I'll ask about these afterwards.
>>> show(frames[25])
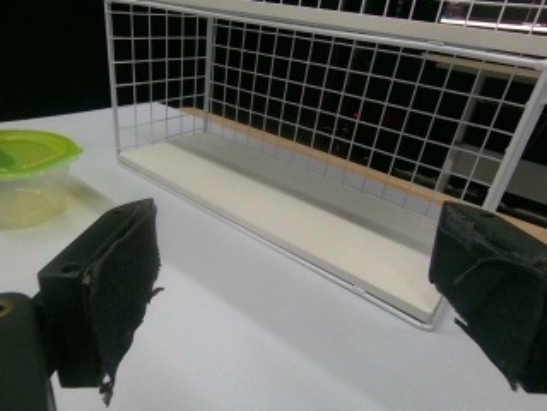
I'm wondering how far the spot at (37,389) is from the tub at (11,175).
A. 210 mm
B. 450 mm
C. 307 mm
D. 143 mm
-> C
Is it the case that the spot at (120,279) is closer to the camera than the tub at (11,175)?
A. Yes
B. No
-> A
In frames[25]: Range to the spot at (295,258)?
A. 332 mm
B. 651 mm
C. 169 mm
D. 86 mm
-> A
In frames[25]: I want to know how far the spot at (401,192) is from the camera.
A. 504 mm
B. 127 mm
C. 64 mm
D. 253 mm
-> A
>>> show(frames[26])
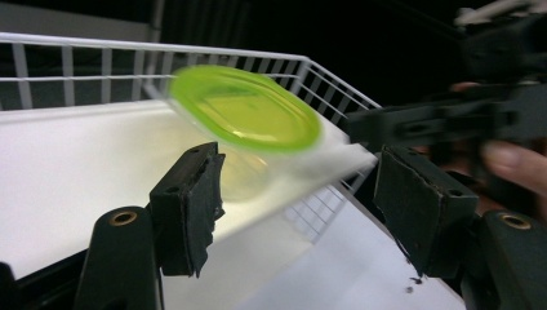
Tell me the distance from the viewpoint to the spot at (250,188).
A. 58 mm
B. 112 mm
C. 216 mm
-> C
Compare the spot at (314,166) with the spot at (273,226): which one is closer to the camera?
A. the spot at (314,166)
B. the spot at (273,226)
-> A
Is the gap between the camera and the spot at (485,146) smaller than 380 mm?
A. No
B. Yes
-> B
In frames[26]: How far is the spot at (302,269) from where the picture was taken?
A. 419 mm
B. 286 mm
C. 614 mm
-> A
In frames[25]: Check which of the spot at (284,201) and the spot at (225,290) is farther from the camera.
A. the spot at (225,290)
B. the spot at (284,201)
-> B
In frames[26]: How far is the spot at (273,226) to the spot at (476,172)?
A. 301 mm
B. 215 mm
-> A
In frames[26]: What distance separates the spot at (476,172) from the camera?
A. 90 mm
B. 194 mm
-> B
